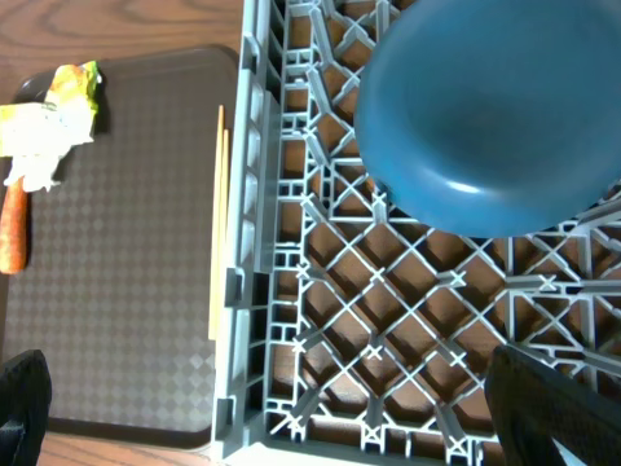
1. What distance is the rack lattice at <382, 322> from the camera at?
14.9 inches
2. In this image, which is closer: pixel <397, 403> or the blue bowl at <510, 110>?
the blue bowl at <510, 110>
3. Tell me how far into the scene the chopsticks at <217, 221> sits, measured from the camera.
16.5 inches
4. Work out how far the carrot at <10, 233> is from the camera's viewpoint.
17.5 inches
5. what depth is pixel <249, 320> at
13.4 inches
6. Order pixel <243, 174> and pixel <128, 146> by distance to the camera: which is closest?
pixel <243, 174>
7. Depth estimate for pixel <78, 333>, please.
17.1 inches
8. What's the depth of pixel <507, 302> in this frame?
13.9 inches
